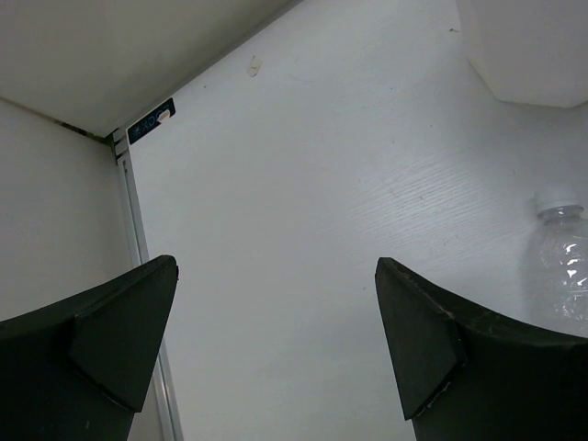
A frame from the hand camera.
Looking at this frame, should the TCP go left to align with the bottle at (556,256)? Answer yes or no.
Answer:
no
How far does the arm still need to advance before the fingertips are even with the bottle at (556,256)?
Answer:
103 mm
